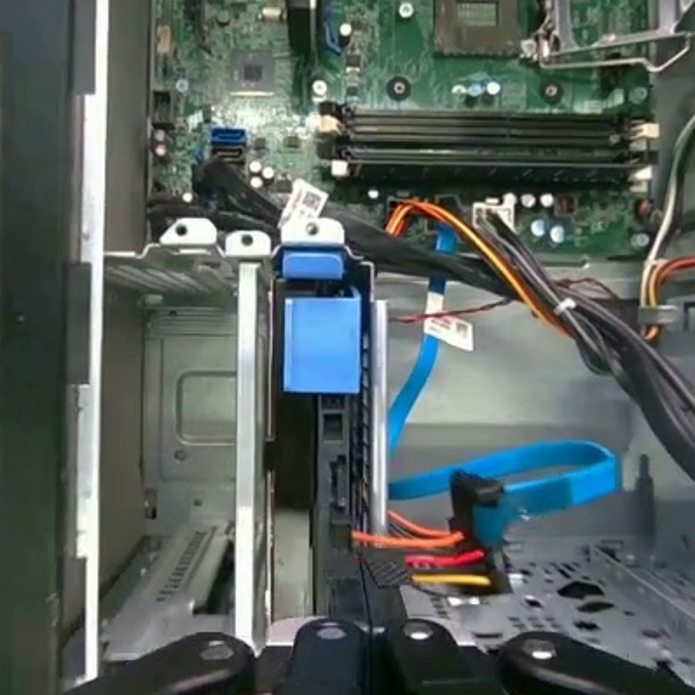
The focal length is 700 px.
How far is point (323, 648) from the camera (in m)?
0.12
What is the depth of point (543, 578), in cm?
31.6
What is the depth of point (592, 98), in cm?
33.9
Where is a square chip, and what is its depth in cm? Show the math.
Pixel: (474, 4)
Edges: (435, 14), (517, 14)
Size in the image = 517 - 435 = 82 px
Real size ≈ 4.0 cm
Depth = focal length * real size / size in the image = 700 * 4.0 / 82 = 34.1 cm
